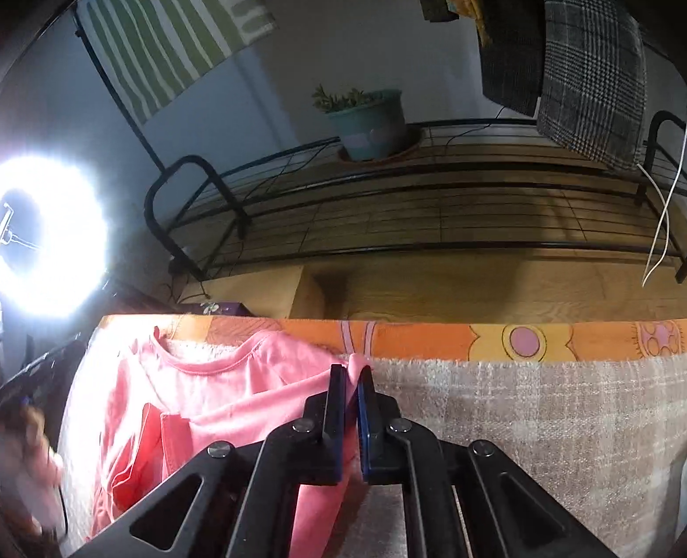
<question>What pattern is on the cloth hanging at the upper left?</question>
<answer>It has green and white stripes.</answer>
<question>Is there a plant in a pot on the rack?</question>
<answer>Yes, there is.</answer>
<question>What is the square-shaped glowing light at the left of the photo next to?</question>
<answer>The light is round, not square; it's next to the pink garment.</answer>
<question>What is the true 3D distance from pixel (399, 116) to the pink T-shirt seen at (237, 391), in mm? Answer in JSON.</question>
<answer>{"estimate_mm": 501}</answer>
